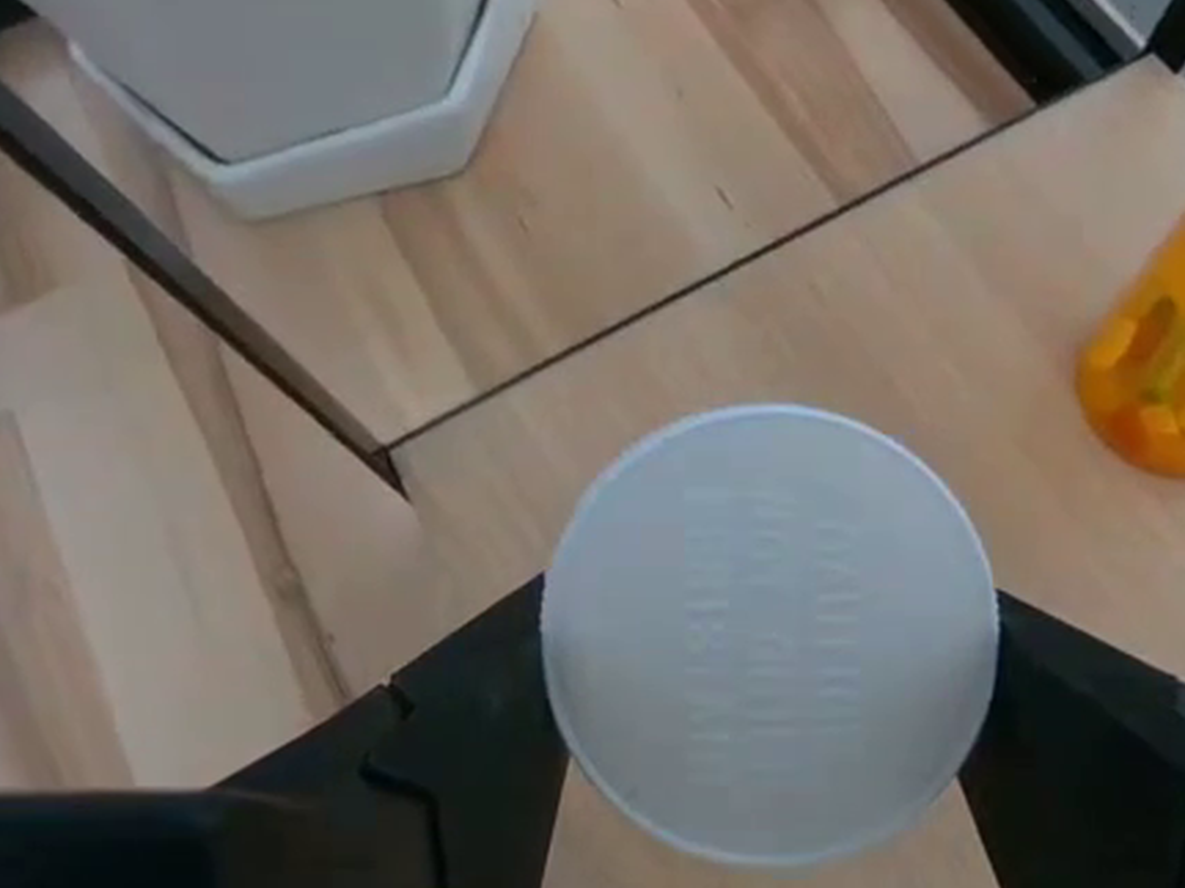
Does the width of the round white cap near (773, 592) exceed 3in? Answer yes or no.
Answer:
No.
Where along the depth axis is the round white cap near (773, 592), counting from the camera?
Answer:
86mm.
